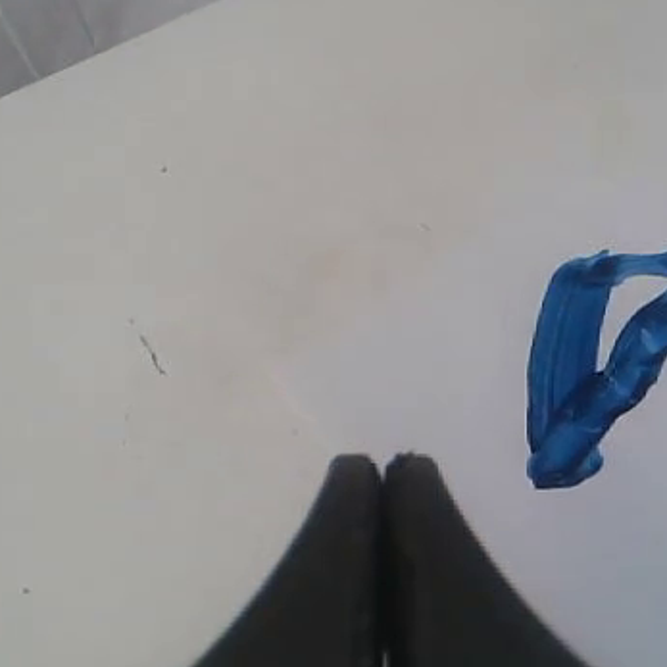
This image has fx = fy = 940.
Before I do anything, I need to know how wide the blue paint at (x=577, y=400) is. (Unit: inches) roughly 2.1 in
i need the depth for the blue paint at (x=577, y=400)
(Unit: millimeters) roughly 390 mm
